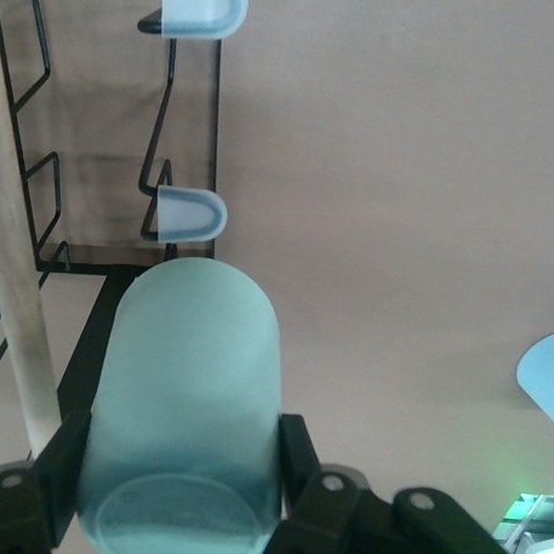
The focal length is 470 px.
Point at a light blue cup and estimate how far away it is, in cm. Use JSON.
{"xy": [181, 480], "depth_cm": 11.5}
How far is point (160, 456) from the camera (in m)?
0.117
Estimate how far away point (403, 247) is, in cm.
33.3
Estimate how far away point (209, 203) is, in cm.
17.3
